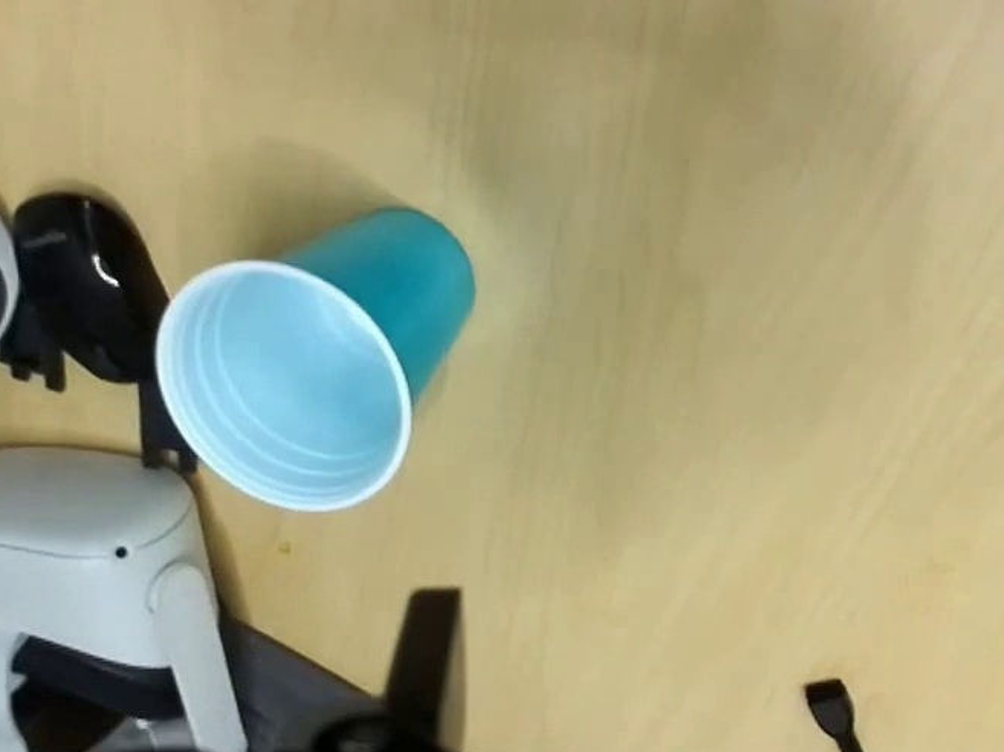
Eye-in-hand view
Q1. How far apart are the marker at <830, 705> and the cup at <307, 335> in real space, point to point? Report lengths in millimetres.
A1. 293 millimetres

